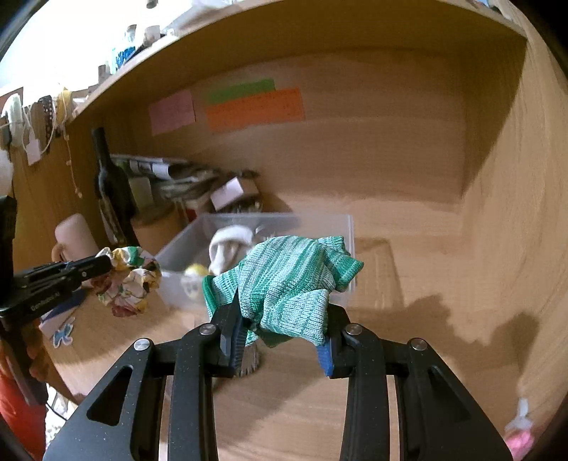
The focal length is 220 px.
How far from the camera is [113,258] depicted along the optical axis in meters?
0.174

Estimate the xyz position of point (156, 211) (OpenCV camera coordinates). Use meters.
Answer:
(-0.204, -0.043, 0.326)

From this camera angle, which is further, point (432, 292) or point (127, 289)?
point (432, 292)

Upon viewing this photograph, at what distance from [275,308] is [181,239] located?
26.6 centimetres

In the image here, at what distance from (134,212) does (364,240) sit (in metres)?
0.419

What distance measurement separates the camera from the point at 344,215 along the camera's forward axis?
30.0 centimetres

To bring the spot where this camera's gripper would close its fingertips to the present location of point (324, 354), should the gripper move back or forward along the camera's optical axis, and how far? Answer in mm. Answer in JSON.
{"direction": "back", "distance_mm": 57}

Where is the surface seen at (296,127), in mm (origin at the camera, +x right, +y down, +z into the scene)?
(33, -197, 361)

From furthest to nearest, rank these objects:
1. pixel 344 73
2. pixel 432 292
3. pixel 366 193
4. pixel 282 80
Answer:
pixel 366 193 > pixel 282 80 > pixel 344 73 > pixel 432 292

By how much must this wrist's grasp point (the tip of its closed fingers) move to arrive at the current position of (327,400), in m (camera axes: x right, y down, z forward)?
(0.044, 0.113, 0.027)

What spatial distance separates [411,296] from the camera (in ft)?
0.793

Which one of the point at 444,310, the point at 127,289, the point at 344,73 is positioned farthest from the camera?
the point at 344,73

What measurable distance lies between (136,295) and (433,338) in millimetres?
321

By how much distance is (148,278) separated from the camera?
0.614ft

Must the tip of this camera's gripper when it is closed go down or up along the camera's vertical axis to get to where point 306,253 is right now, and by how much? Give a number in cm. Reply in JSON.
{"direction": "up", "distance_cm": 2.8}

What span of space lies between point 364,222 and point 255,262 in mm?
361

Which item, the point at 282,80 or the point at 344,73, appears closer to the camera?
the point at 344,73

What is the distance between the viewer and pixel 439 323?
196 millimetres

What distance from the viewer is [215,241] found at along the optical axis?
0.921 feet

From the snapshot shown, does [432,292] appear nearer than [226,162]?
Yes

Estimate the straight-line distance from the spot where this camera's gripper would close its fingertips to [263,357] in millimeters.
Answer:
122

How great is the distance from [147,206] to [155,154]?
7.81 inches

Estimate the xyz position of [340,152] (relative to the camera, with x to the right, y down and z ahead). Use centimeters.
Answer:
(11.2, -15.0, 36.2)

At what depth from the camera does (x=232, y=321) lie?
0.083 m

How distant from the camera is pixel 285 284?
0.096 m

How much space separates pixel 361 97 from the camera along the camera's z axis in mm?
298

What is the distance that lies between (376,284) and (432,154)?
25.8cm
